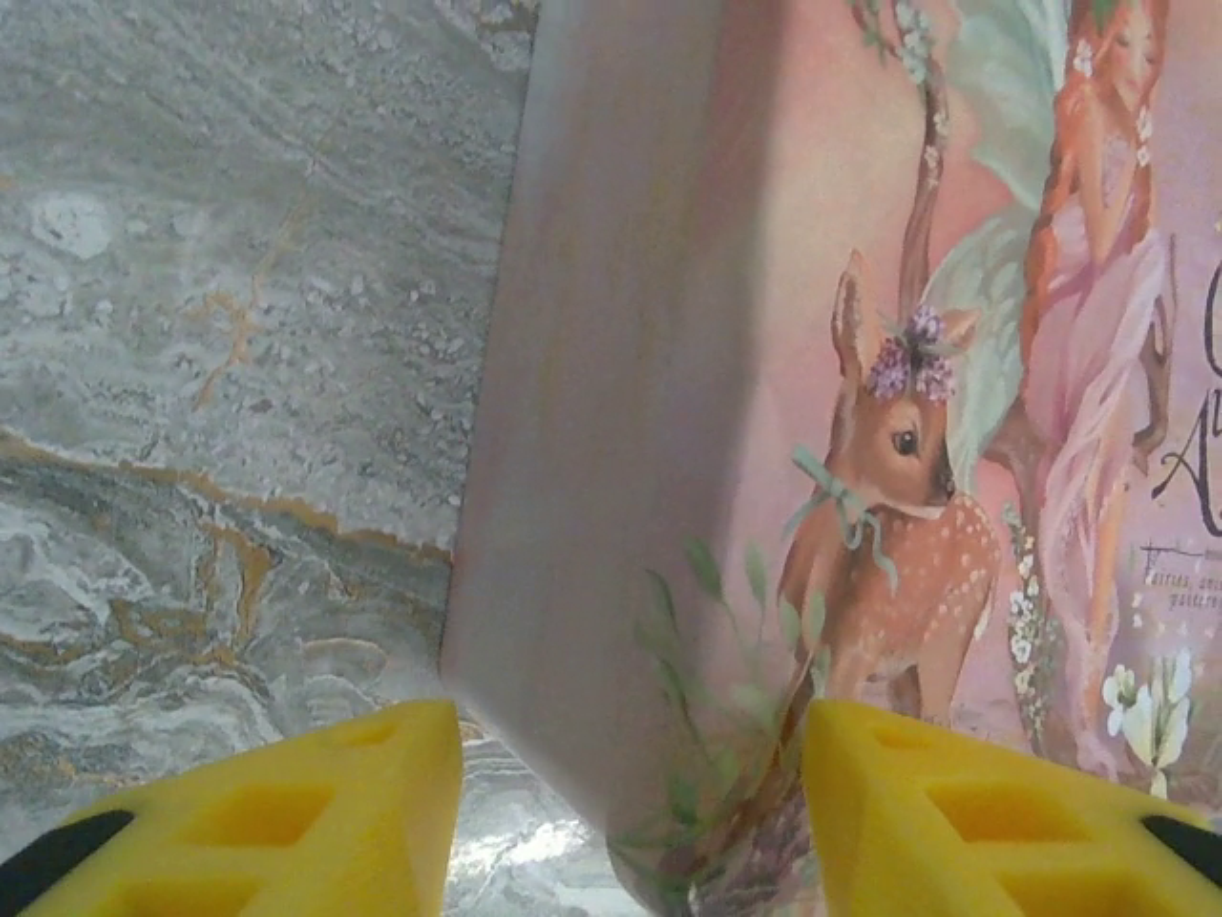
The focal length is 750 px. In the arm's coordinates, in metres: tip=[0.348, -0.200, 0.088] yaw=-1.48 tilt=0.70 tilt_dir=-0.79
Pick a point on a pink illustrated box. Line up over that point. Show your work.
Pink illustrated box: at (850, 419)
Where the gripper would land: (631, 741)
Gap right in the picture ≈ 0.025 m
Gap up in the picture ≈ 0.040 m
Picture right, in the arm's axes = (cos(yaw), sin(yaw)) = (cos(-1.48), sin(-1.48)) = (0.091, -0.996)
Picture up, in the arm's axes = (-sin(yaw), cos(yaw)) = (0.996, 0.091)
Move = gap right * picture right + gap up * picture up = 0.025 * (0.091, -0.996) + 0.040 * (0.996, 0.091) = (0.042, -0.021) m
New position = tip + move = (0.348, -0.200) + (0.042, -0.021) = (0.390, -0.221) m
Length of the move = sqrt(0.042^2 + (-0.021)^2) = 0.047 m
Lined up before the move (within 0.02 m)? 0.047 >= 0.02, so no
